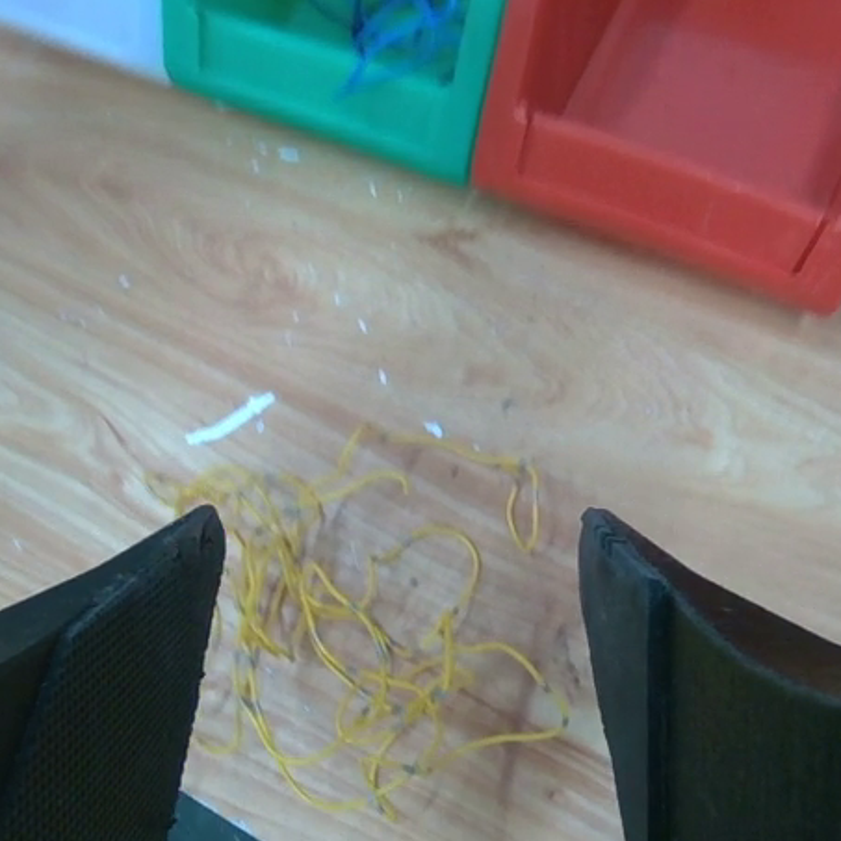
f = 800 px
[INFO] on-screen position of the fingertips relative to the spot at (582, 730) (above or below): above
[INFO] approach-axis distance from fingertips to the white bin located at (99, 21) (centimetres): 21.8
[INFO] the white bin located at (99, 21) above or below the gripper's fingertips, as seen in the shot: above
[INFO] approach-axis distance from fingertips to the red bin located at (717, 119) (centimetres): 18.6
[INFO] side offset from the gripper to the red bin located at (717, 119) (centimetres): 10.7 right
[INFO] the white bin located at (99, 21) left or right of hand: left
